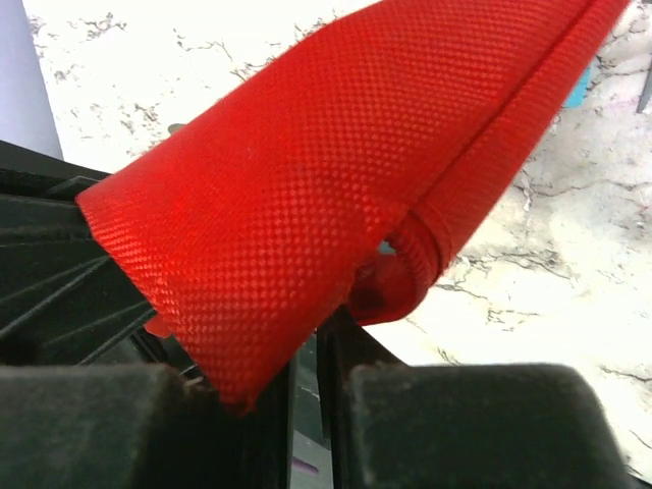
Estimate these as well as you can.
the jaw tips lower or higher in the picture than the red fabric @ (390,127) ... lower
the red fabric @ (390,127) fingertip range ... 3.2 in
